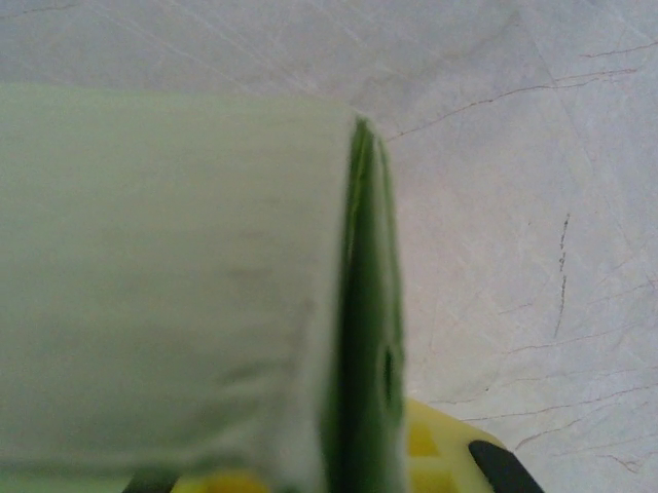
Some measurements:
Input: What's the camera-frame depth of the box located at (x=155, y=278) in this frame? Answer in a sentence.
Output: The estimated depth of the box located at (x=155, y=278) from the camera is 11.4cm.
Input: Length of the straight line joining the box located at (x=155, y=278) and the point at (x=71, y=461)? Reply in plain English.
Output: Straight-line distance, the box located at (x=155, y=278) to the point at (x=71, y=461): 5.6cm.
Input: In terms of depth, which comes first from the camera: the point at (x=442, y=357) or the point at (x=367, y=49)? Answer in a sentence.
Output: Of the point at (x=442, y=357) and the point at (x=367, y=49), the camera is closer to the point at (x=367, y=49).
